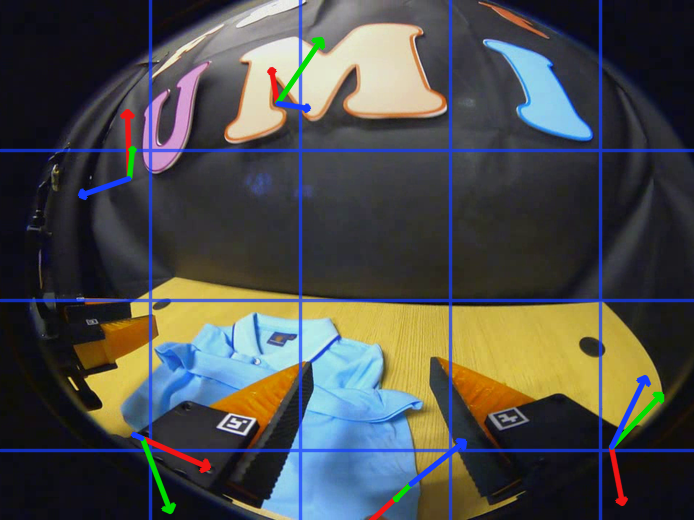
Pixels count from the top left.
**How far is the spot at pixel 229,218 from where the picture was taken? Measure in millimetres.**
roughly 394 mm

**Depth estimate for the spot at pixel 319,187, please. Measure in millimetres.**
roughly 337 mm

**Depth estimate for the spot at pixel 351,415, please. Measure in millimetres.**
roughly 176 mm

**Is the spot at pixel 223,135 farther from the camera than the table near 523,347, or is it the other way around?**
the spot at pixel 223,135

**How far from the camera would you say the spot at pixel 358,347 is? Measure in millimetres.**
roughly 297 mm

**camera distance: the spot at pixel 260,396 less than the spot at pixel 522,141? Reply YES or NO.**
YES

